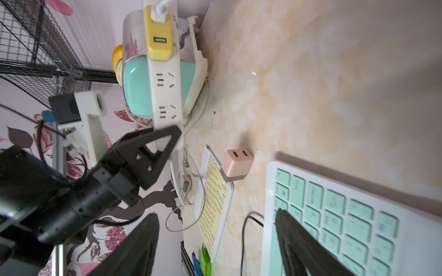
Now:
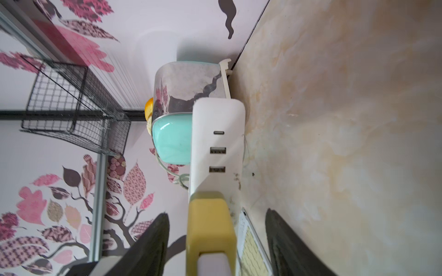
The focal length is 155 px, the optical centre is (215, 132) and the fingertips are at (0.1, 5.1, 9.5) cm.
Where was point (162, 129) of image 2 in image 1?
[133, 72]
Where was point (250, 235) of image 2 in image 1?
[212, 160]
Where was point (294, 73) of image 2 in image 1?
[243, 20]
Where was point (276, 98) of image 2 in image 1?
[232, 43]
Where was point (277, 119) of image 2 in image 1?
[232, 59]
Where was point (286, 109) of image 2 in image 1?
[238, 49]
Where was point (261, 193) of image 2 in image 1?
[220, 123]
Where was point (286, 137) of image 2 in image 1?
[237, 71]
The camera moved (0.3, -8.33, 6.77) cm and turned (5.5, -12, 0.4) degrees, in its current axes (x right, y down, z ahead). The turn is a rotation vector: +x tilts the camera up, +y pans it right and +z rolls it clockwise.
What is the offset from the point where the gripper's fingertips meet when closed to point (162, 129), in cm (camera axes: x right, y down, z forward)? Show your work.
In image 1: (133, 72)
Lens distortion: small, but non-square pixels can throw off triangulation
Depth by eye ≈ 30.9 cm
Right of the camera = (x - centre x) * depth / focal length = (162 - 215) * 30.9 / 155 = -10.6 cm
Down from the camera = (y - centre y) * depth / focal length = (129 - 132) * 30.9 / 155 = -0.6 cm
Offset = (right, down, depth) - fingertips = (-10.6, -0.6, 30.9) - (0.1, 5.1, 9.5) = (-10.7, -5.7, 21.4) cm
Would closing now pinch that exact spot? no
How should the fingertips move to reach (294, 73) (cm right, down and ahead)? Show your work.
In image 1: (243, 20)
Lens distortion: small, but non-square pixels can throw off triangulation
Depth by eye ≈ 19.3 cm
Right of the camera ≈ 9.9 cm
Down from the camera ≈ -6.9 cm
Offset = (right, down, depth) - fingertips = (9.9, -6.9, 19.3) - (0.1, 5.1, 9.5) = (9.8, -12.0, 9.8) cm
Would closing now pinch that exact spot? no
